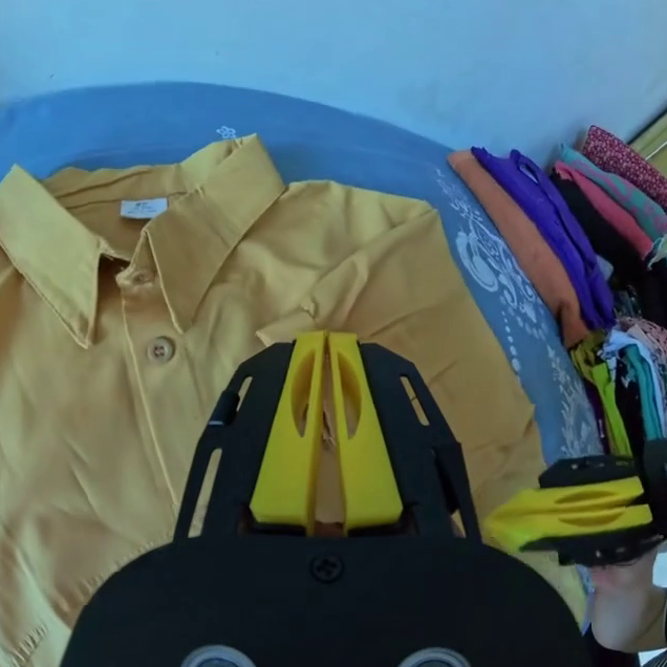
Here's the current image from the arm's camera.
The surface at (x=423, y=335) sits 31 cm from the camera.
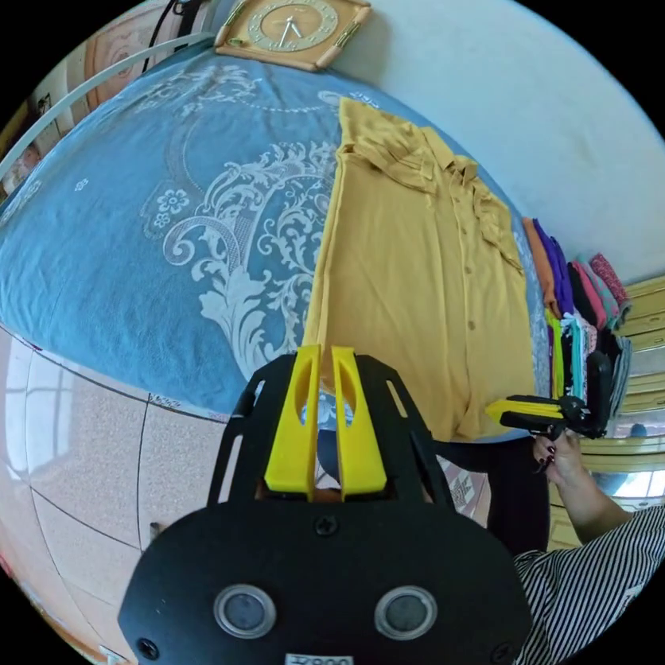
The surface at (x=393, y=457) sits 6 cm from the camera.
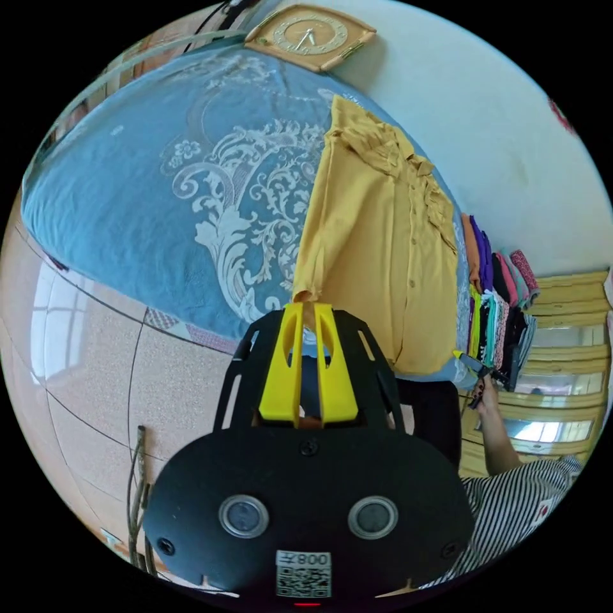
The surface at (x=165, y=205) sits 18 cm from the camera.
